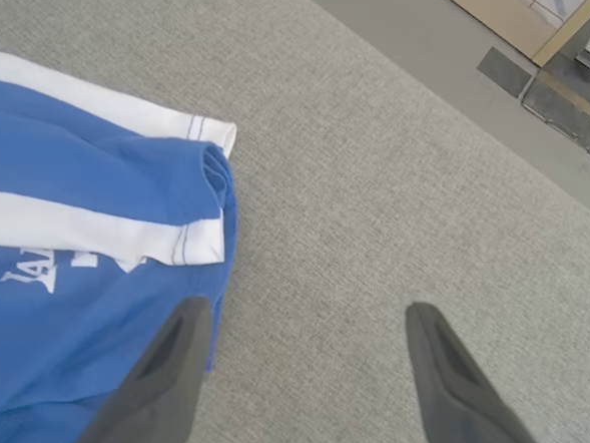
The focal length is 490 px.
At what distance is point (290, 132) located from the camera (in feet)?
0.763

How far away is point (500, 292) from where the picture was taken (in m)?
0.224

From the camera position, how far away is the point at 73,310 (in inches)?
6.52

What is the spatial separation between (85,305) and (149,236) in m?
0.032

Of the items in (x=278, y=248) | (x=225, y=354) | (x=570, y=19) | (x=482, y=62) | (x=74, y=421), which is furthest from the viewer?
(x=482, y=62)

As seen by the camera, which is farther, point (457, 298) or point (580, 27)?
point (580, 27)

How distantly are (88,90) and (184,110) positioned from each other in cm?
4.1

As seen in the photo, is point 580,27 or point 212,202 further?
point 580,27

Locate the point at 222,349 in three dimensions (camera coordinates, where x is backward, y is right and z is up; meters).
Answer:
(-0.189, -0.028, -0.050)

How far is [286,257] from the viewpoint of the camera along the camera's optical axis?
0.684ft

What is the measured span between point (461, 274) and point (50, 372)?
17.0cm

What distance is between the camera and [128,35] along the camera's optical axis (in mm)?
234

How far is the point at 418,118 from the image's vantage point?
0.844 feet

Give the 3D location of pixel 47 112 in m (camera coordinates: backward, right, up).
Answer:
(-0.191, -0.094, 0.041)

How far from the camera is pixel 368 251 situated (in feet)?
0.713

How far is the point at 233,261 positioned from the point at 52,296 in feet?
0.227

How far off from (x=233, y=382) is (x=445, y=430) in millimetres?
118

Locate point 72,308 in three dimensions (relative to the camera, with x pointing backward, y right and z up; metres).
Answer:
(-0.166, -0.076, -0.030)

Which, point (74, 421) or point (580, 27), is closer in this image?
point (74, 421)

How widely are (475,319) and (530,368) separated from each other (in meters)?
0.032

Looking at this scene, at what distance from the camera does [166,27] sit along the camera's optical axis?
0.240 m

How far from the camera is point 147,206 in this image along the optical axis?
180 millimetres

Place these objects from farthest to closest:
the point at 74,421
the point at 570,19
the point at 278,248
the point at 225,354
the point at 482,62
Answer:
the point at 482,62 → the point at 570,19 → the point at 278,248 → the point at 225,354 → the point at 74,421
